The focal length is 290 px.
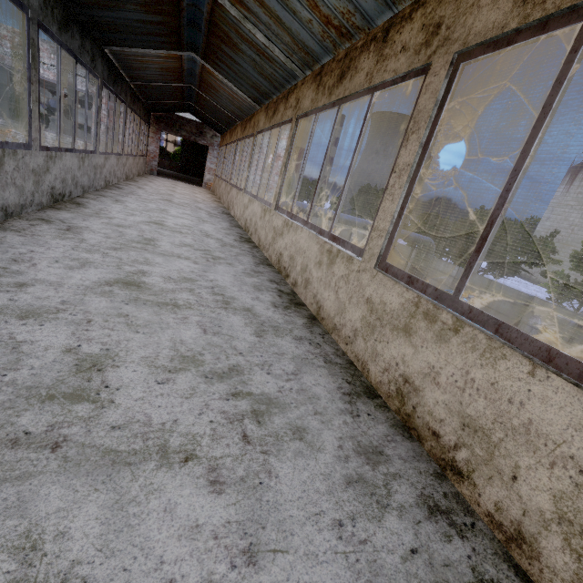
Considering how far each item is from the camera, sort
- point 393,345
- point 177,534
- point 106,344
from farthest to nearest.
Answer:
1. point 393,345
2. point 106,344
3. point 177,534

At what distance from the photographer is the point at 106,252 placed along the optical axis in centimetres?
337

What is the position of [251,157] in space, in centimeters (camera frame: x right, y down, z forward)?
(-105, -355, 769)

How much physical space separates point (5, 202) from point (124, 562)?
4.24 metres

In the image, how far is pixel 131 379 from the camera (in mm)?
1663

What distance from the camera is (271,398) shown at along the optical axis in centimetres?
182

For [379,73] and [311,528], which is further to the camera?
[379,73]

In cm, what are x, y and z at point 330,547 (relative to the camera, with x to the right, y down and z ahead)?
(15, 99, 113)

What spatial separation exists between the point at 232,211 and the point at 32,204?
5.57 meters

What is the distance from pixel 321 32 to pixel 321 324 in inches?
135

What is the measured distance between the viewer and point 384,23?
9.00ft

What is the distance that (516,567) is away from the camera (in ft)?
4.10

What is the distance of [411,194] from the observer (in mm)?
2197

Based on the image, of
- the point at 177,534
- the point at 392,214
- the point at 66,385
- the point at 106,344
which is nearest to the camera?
the point at 177,534

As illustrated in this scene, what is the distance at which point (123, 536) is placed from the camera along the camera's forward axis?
990 millimetres

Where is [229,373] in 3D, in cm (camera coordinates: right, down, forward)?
(-41, 55, 194)

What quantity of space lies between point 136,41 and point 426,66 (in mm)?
6449

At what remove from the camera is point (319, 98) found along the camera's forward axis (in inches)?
156

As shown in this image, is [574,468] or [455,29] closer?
[574,468]

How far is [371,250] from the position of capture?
2.49 metres

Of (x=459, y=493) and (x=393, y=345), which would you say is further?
(x=393, y=345)

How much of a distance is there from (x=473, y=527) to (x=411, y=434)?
533mm

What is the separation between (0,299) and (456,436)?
10.0 ft
